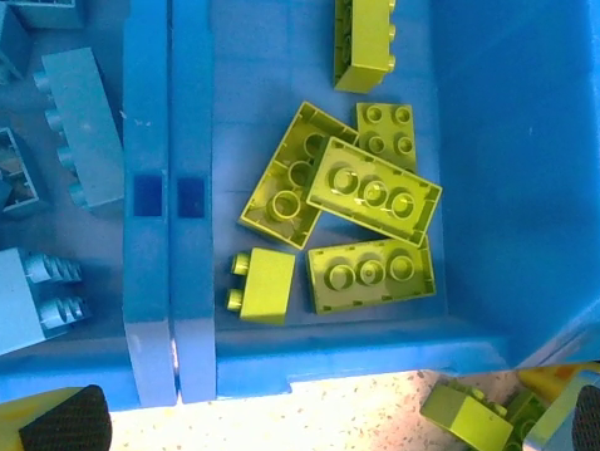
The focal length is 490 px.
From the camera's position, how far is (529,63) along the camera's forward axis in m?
0.199

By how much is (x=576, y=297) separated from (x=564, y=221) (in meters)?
0.029

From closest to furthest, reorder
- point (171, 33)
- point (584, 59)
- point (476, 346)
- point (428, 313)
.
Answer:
point (171, 33), point (584, 59), point (476, 346), point (428, 313)

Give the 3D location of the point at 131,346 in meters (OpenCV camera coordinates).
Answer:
(-0.045, 0.032, 0.133)

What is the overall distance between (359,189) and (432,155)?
66 millimetres

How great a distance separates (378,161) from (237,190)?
70 millimetres

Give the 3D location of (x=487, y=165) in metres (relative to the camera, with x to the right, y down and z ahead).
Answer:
(0.089, -0.029, 0.227)

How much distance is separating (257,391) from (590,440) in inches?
4.90

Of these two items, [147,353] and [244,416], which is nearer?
[147,353]

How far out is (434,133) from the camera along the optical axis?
0.888 feet

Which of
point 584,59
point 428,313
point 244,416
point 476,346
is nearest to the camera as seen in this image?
point 584,59

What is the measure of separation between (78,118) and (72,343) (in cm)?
9.0

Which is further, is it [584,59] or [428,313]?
[428,313]

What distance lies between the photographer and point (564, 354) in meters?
0.203

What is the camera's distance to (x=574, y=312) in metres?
0.174

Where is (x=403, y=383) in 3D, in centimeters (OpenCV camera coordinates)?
(5.5, 8.4, 25.5)

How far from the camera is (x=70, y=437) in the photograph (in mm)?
84

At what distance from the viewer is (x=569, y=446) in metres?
0.147

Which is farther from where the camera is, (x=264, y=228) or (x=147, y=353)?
(x=264, y=228)

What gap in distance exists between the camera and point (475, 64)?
9.31 inches

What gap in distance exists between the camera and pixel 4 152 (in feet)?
0.696

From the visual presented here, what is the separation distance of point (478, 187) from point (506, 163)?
23 millimetres

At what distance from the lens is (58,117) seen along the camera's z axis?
20.4 centimetres
